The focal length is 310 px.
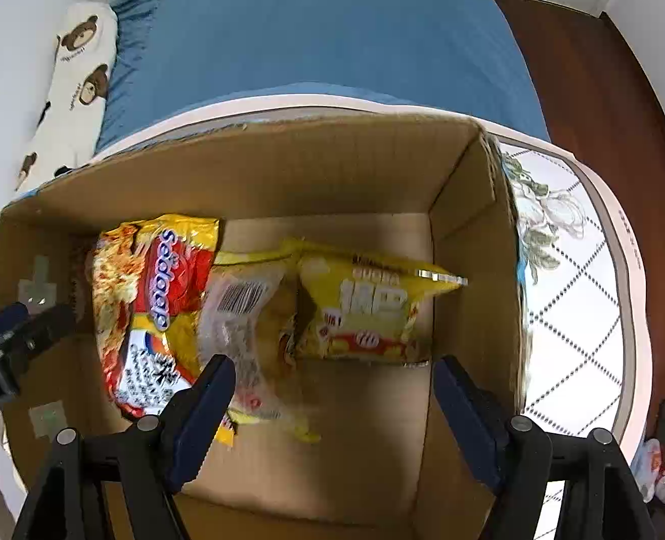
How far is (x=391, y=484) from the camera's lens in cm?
18.4

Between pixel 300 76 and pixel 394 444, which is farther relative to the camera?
pixel 300 76

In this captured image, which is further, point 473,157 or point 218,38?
point 218,38

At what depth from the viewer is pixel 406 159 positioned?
12.6cm

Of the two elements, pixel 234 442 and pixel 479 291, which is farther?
pixel 234 442

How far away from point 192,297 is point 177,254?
0.030 meters

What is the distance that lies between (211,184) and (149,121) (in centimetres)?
75.4

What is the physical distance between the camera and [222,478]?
0.199m

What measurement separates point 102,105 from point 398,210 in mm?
1055

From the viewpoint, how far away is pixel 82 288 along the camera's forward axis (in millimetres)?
213

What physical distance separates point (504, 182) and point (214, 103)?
0.300m

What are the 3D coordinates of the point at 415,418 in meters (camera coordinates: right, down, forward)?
(0.056, 0.100, 0.188)

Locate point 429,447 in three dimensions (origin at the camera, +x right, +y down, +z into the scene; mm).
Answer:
(64, 116, 174)

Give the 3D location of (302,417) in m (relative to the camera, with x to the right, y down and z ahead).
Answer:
(-0.016, 0.079, 0.154)

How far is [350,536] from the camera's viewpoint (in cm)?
16.9

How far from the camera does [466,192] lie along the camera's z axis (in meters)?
0.124

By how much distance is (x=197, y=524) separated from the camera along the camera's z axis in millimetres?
166

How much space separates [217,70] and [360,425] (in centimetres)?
80.6

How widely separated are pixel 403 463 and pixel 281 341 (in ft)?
0.405

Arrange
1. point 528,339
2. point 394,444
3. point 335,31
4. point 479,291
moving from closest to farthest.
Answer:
point 528,339, point 479,291, point 394,444, point 335,31

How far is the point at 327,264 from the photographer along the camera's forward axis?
14.5 centimetres

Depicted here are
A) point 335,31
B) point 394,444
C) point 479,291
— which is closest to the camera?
point 479,291

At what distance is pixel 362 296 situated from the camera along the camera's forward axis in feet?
0.465
